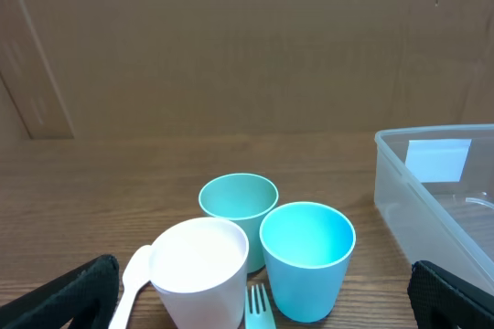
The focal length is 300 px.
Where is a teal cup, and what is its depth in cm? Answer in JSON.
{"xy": [306, 232], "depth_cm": 28.0}
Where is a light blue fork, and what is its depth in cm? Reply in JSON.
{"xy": [262, 313], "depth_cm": 26.2}
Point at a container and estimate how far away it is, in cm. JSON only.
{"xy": [467, 177], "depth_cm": 39.0}
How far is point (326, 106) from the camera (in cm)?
59.4
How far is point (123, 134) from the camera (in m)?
0.629
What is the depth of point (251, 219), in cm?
26.3
